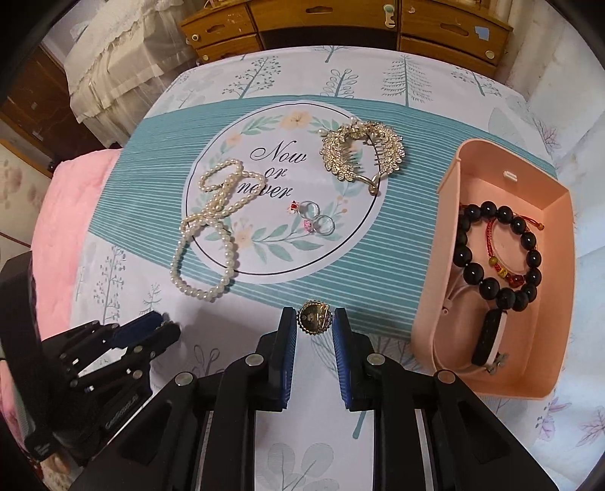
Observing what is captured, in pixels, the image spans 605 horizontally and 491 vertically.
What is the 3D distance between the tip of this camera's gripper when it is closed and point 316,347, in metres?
0.040

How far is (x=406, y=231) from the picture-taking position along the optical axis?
168 millimetres

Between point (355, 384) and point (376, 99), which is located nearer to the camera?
point (355, 384)

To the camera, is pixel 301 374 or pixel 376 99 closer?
pixel 301 374

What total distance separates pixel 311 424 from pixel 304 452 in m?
0.030

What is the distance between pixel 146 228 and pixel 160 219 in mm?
24

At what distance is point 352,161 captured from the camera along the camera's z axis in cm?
18.7

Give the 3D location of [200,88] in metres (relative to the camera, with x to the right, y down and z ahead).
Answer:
(-0.189, -0.290, 0.276)

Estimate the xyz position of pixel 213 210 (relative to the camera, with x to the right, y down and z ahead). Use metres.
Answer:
(-0.092, -0.047, 0.199)

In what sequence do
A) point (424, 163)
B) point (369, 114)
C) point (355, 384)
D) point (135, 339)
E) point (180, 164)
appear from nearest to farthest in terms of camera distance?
point (355, 384) → point (135, 339) → point (424, 163) → point (369, 114) → point (180, 164)

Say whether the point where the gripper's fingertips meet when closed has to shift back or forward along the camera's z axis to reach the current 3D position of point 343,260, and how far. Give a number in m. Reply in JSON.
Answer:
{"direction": "forward", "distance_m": 0.042}

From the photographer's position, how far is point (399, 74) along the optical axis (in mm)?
215

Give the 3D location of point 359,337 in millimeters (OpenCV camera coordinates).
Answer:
(20, 34, 96)

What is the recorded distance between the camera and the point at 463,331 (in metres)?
0.141

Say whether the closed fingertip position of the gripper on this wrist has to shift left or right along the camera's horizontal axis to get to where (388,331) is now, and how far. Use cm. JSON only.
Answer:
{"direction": "right", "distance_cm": 5.3}

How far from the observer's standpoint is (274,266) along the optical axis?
179mm

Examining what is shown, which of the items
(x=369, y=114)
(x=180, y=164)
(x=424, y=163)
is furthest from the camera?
(x=180, y=164)

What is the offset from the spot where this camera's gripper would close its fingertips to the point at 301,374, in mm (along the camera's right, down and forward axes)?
(-9, 48, 27)

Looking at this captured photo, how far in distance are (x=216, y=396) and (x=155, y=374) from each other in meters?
0.184

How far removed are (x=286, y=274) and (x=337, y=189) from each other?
81 mm

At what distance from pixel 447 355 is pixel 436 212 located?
0.369 feet

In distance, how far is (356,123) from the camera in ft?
0.657

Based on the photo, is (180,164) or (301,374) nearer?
(301,374)

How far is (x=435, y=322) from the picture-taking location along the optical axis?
0.108 m

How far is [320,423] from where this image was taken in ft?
0.473

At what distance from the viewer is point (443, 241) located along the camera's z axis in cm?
13.4

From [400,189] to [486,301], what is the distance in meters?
0.116
